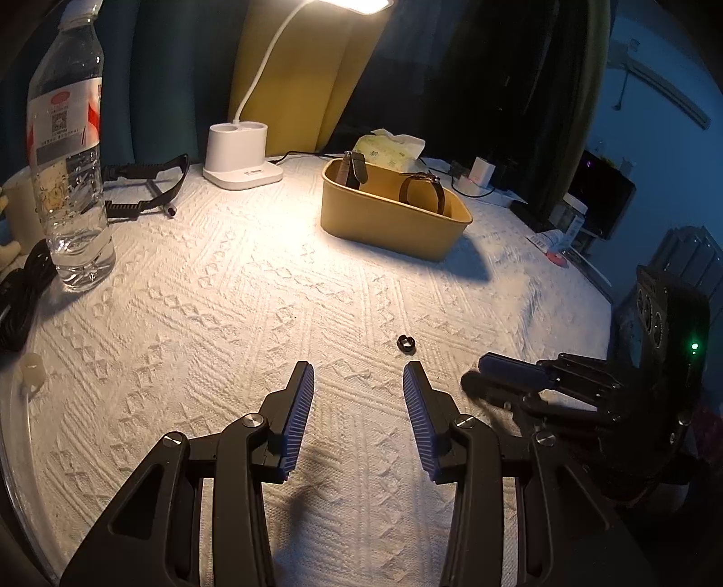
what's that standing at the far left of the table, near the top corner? a clear plastic bottle
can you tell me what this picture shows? an open gripper over a table with a white textured cover, with a small black ring, a yellow bin, a lit lamp, a plastic bottle and another black gripper on the right.
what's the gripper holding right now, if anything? nothing, it's empty
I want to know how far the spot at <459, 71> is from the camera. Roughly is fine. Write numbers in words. sixty-eight centimetres
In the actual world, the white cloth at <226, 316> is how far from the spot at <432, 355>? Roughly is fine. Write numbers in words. fifteen centimetres
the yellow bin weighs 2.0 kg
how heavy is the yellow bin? the yellow bin weighs 2.0 kg.
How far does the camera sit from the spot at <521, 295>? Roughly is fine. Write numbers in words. twenty-nine centimetres
